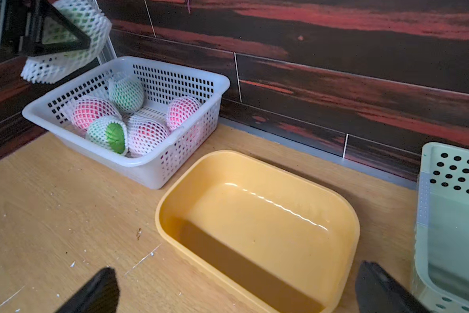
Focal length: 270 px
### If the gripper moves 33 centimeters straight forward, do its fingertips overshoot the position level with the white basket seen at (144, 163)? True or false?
True

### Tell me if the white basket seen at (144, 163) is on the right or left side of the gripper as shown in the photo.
Left

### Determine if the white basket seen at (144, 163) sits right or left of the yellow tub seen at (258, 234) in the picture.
Left

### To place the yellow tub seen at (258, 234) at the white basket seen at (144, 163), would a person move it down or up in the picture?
Up

